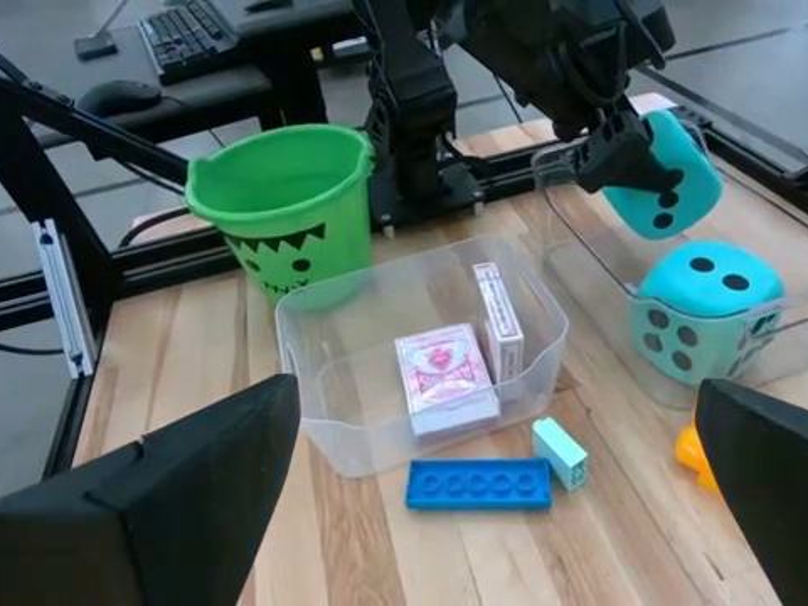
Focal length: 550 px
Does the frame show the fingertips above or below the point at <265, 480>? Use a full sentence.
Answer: The fingertips appear above the point at <265, 480> in the frame.
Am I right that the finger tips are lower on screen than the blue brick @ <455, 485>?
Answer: No.
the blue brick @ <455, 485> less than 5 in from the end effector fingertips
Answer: no
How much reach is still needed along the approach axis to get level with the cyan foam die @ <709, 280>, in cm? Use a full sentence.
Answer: The approach depth from the fingertips to the cyan foam die @ <709, 280> is about 27.7 cm.
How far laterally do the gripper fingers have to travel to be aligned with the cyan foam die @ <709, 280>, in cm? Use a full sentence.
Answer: Lining my fingers up with the cyan foam die @ <709, 280> takes a sideways move of 17.7 cm to the right.
